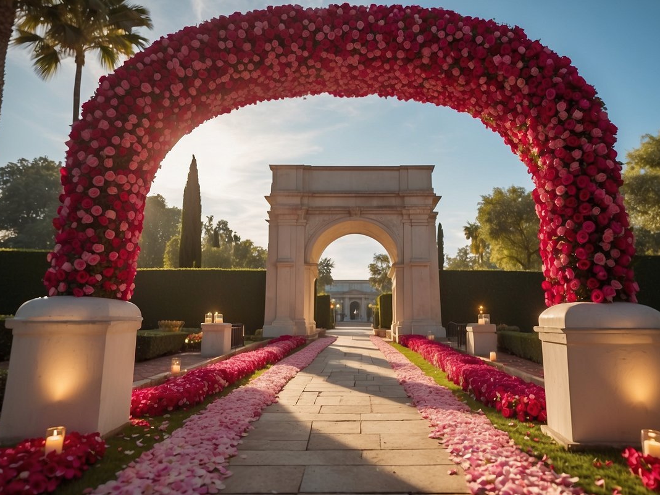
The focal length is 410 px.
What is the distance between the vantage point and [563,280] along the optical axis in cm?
410

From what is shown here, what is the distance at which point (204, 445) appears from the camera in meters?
3.82

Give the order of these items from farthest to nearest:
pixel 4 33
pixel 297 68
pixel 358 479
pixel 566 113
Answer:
1. pixel 4 33
2. pixel 297 68
3. pixel 566 113
4. pixel 358 479

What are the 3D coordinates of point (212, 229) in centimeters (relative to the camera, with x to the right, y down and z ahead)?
(-1615, -248, 5606)

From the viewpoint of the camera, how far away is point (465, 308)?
67.5 ft

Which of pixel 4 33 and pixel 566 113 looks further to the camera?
pixel 4 33

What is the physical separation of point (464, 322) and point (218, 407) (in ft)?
57.1

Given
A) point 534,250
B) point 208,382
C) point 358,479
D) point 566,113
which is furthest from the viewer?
point 534,250

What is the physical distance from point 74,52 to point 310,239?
11.4 metres

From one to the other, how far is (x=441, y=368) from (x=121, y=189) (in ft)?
24.7

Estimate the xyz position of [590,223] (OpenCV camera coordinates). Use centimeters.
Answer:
(252, -23, 397)

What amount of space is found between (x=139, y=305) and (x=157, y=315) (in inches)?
36.6

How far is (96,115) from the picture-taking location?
4.44 metres

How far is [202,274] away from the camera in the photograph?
20299 millimetres

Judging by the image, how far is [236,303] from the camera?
20.3m

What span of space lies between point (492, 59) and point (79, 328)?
16.5 feet

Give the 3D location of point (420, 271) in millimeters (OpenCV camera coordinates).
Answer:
(4063, 1096, 18393)

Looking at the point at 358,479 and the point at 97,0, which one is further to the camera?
the point at 97,0

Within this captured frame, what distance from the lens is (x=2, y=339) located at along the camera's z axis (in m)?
9.77

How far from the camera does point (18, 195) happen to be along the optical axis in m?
36.4

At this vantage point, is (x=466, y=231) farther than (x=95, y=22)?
Yes

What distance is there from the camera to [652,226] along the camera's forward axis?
23.0 m

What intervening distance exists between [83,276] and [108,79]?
88.5 inches
